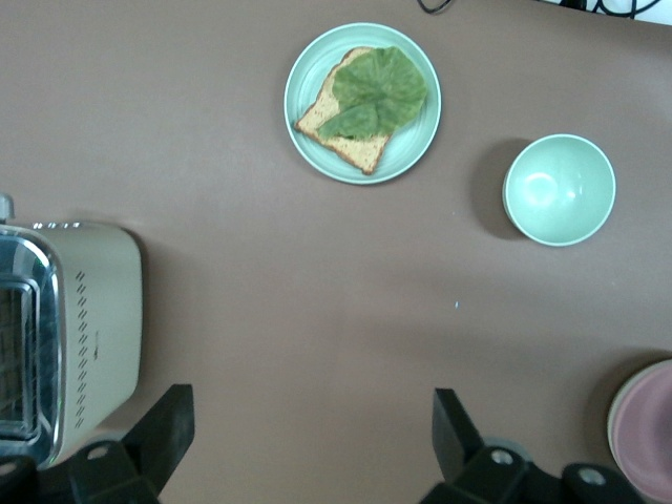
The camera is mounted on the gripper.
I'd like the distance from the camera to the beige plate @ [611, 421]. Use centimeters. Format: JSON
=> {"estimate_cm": 54.2}
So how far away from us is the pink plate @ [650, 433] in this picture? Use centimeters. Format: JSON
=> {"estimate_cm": 54.1}
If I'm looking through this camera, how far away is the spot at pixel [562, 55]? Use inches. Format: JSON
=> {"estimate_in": 20.9}
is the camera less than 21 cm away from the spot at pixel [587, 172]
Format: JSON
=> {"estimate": false}
